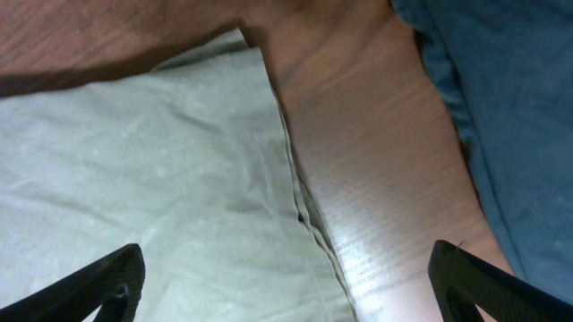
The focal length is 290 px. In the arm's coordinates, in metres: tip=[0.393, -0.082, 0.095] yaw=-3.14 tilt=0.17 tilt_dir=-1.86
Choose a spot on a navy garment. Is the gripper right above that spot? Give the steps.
Navy garment: pixel (496, 43)
Where the gripper would land: (276, 170)
Offset right in the image ≈ 0.131 m
Offset up in the image ≈ 0.082 m
Image right, in the arm's axes = (cos(yaw), sin(yaw)) = (cos(-3.14), sin(-3.14)) = (-1.000, -0.002)
Image up, in the arm's axes = (-sin(yaw), cos(yaw)) = (0.002, -1.000)
Move = offset right × image right + offset up × image up = 0.131 × (-1.000, -0.002) + 0.082 × (0.002, -1.000) = (-0.131, -0.082) m
Goal = tip + move = (0.393, -0.082) + (-0.131, -0.082) = (0.262, -0.164) m
Distance to move = √((-0.131)² + (-0.082)²) = 0.155 m
Lined up (within 0.02 m)? 0.155 ≥ 0.02, so no
